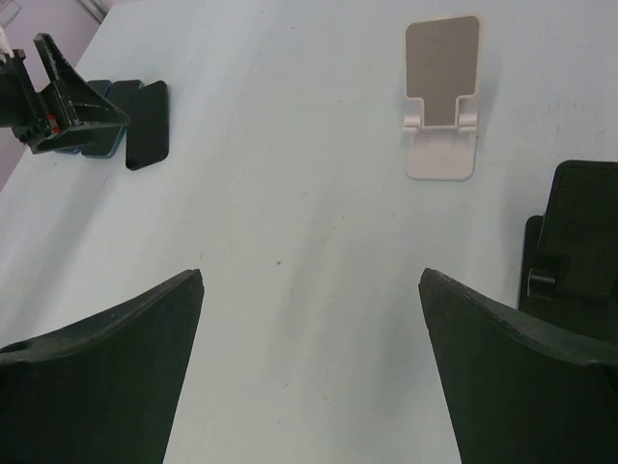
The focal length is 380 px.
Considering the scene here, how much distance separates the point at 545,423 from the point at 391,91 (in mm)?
443

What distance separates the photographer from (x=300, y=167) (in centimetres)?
45.8

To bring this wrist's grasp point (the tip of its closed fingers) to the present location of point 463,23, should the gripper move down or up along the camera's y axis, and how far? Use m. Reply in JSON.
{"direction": "up", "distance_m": 0.188}

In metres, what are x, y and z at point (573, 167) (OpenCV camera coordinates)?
(0.159, -0.041, 0.228)

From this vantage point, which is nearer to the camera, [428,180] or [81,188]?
[428,180]

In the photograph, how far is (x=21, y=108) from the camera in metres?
0.41

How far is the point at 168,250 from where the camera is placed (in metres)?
0.48

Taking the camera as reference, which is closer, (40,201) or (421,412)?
(421,412)

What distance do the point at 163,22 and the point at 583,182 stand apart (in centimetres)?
73.9

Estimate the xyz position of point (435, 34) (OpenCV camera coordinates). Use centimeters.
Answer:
(10.3, -16.8, 31.4)

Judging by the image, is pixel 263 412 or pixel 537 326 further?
pixel 263 412

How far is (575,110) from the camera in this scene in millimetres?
370

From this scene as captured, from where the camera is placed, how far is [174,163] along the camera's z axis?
21.13 inches

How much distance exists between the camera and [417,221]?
1.252ft

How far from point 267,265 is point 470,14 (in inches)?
11.81

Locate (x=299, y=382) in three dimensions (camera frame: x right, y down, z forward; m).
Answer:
(-0.013, 0.141, 0.361)

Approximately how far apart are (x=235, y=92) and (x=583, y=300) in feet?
1.61

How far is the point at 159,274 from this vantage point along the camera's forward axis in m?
0.47

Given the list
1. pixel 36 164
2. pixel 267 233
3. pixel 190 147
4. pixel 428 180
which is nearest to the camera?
pixel 428 180

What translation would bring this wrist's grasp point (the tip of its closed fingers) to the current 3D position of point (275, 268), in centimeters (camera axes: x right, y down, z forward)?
(-4.0, 1.9, 26.8)

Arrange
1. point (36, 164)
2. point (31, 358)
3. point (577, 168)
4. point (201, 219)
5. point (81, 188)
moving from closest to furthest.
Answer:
point (31, 358) < point (577, 168) < point (201, 219) < point (81, 188) < point (36, 164)

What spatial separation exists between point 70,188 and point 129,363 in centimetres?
61.9

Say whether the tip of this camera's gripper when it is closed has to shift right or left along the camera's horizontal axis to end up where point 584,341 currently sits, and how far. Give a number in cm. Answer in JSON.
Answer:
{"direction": "right", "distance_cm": 5.8}

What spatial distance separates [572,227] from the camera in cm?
24.0

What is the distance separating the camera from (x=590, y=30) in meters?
0.40

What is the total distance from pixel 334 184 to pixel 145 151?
1.024 feet

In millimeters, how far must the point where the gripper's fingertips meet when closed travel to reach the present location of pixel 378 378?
228
